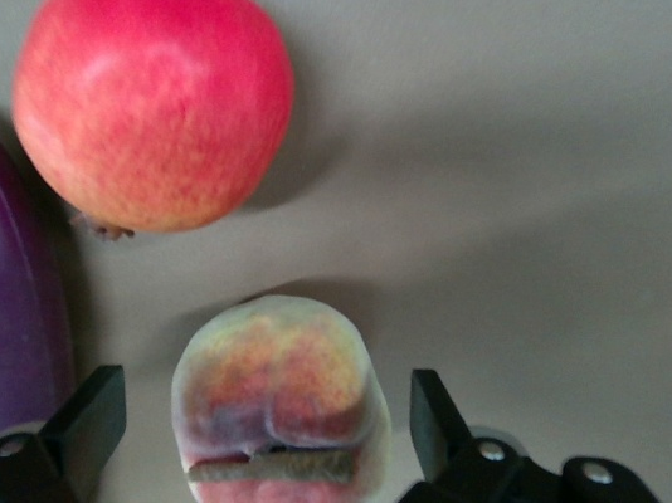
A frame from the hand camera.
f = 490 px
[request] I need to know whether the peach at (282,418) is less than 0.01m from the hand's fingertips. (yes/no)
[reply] No.
